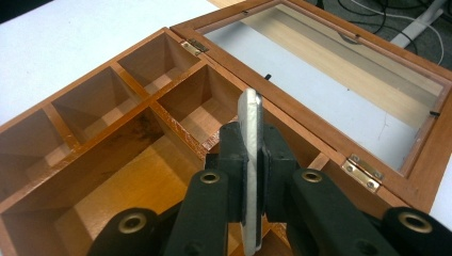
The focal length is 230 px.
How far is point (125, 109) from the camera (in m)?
0.243
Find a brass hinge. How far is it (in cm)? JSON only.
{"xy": [358, 169], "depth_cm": 15.6}
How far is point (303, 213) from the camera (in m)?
0.062
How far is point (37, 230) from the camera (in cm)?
16.5
